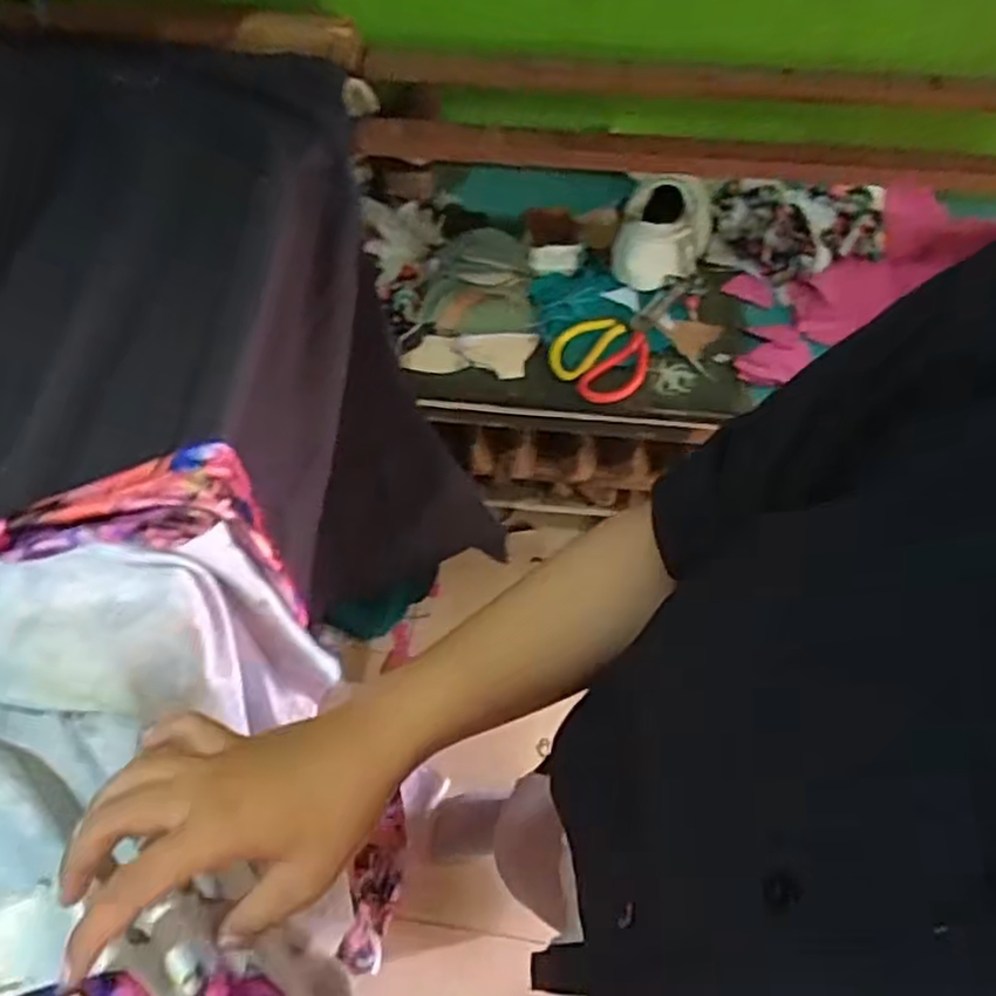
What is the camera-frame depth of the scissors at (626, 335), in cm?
97.9
